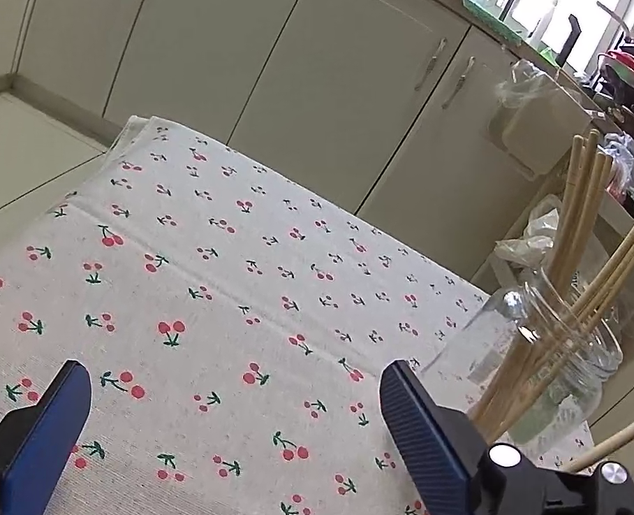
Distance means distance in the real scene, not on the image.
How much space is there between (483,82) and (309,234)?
0.76 metres

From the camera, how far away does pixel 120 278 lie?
202mm

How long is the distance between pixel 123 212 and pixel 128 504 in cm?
17.5

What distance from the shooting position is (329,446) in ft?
0.65

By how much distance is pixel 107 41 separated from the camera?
94.9 centimetres

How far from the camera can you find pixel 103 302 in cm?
18.5

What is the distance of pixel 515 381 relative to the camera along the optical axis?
0.608 feet

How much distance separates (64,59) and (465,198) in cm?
115.1

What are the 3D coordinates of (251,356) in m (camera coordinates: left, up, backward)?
(0.032, -0.051, -0.215)

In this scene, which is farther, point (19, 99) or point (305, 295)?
point (19, 99)

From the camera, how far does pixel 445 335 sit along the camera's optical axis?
348mm

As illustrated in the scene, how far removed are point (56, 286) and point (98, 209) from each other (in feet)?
0.23

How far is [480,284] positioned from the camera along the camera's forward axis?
40.91 inches

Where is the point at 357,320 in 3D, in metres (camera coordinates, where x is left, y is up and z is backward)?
(-0.028, -0.043, -0.297)

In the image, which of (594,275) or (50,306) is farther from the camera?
(594,275)

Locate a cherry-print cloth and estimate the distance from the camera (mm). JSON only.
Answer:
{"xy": [209, 287], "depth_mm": 237}

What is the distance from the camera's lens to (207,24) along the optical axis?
35.90 inches
